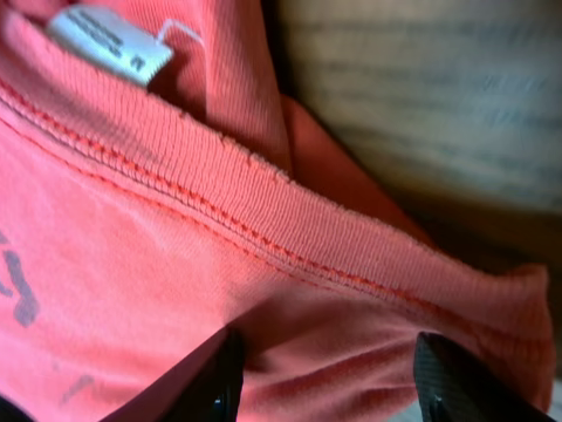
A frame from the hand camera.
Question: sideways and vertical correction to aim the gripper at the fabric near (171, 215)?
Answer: left 3.6 cm / up 3.3 cm

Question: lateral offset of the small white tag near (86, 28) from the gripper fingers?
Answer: left 5.5 cm

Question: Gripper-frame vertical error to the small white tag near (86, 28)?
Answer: up 7.3 cm

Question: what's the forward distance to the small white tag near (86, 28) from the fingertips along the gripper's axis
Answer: approx. 2.3 cm

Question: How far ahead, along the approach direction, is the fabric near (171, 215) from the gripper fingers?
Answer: approx. 0.8 cm

